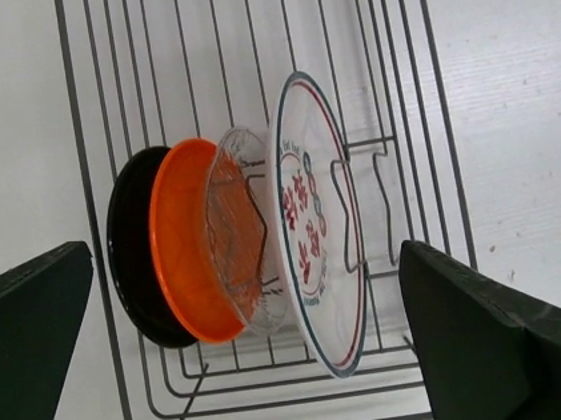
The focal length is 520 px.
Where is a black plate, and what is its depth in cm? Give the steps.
Pixel: (131, 262)
Edges: (131, 158), (159, 345)
Span in the image = √((159 - 131)² + (345 - 158)²) = 189 px
True span ≈ 12.7 cm
Depth = focal length × true span / span in the image = 520 × 12.7 / 189 = 34.9 cm
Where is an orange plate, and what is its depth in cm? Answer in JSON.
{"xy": [177, 242], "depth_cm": 35.1}
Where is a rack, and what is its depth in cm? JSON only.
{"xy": [63, 28], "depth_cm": 38.0}
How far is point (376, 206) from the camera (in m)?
0.447
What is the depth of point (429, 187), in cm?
44.3
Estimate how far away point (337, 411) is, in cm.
44.7
